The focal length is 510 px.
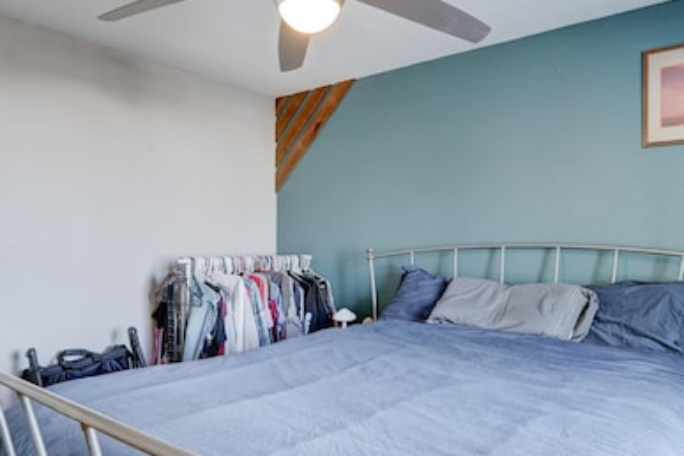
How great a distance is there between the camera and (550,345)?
7.62 feet

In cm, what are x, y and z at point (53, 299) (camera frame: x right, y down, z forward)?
(-159, 39, 268)

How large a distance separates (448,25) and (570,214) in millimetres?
1472

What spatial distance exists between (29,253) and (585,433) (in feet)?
8.60

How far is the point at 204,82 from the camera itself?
358cm

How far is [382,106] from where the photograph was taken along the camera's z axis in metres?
3.59

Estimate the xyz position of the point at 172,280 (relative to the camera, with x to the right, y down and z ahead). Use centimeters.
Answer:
(-106, 32, 307)

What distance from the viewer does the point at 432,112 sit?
3354 millimetres

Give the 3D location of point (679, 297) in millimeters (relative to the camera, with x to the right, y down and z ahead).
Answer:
(1429, 300, 2284)

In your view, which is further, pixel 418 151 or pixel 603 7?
pixel 418 151

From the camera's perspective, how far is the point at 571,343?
92.0 inches

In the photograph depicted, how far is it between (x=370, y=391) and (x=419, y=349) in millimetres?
664

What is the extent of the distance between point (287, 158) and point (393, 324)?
1.83 metres

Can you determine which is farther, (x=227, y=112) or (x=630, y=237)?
(x=227, y=112)

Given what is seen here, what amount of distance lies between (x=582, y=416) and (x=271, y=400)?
0.89 meters

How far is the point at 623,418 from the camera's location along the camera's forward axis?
1449mm

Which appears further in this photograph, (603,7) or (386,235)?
(386,235)

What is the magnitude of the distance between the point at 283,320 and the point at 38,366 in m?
1.47

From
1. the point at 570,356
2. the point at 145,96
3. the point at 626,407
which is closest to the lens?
the point at 626,407

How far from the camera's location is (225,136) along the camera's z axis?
3733 mm

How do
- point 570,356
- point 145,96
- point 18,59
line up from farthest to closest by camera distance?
point 145,96
point 18,59
point 570,356

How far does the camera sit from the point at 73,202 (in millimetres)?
2780

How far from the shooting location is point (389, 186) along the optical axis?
353 cm
